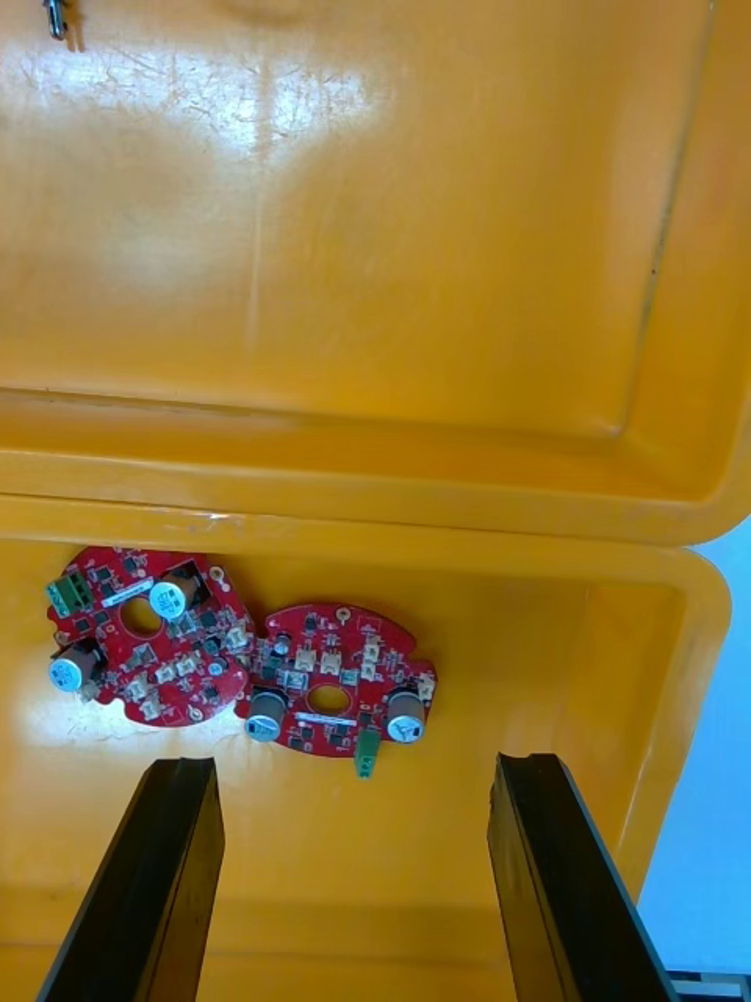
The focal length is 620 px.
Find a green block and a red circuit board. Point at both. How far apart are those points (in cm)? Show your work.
Green block: pixel (366, 749), depth ~ 28.4 cm
Red circuit board: pixel (204, 659), depth ~ 26.6 cm
Offset in the image plane ~ 8.5 cm
Depth offset = 28.4 - 26.6 = 1.8 cm
Straight-line distance = sqrt(offset in the image plane**2 + depth offset**2) = sqrt(8.5**2 + 1.8**2) = 8.7 cm
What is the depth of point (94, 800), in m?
0.305
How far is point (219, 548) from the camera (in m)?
0.196
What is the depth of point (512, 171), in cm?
22.4
